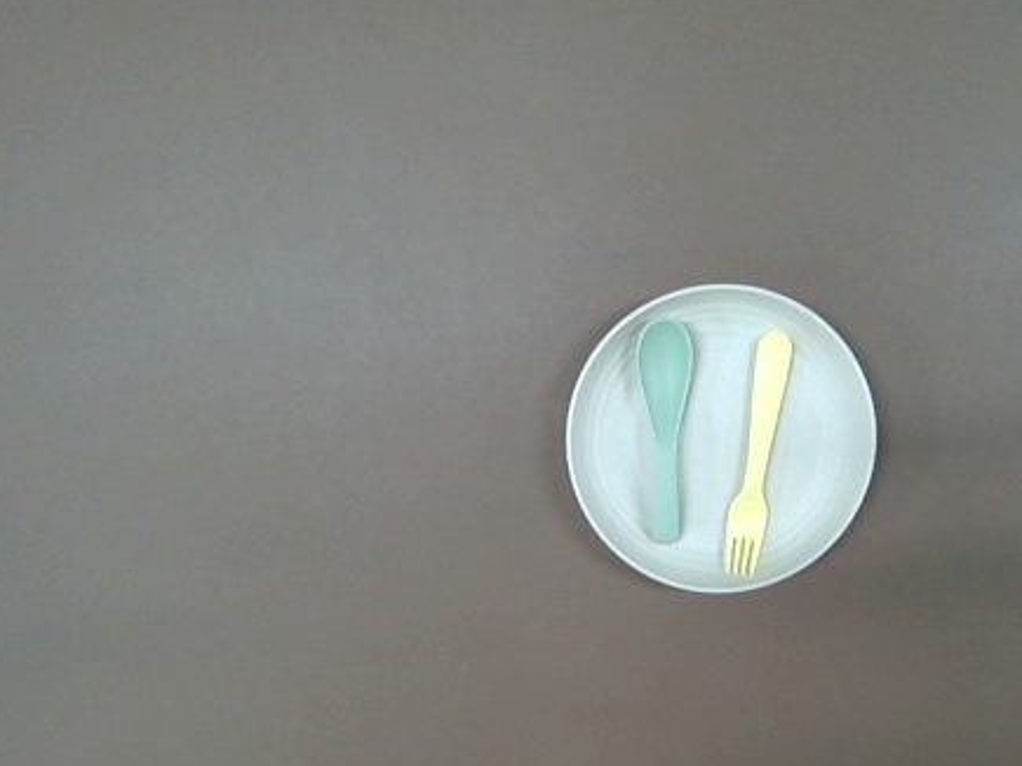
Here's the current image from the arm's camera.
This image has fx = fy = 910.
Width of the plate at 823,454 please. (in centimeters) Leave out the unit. 20.3
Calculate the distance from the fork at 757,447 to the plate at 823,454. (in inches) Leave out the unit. 1.8
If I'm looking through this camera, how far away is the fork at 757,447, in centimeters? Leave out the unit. 60.3
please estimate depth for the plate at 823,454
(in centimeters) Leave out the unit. 60.9
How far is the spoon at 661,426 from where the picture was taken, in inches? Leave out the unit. 23.5
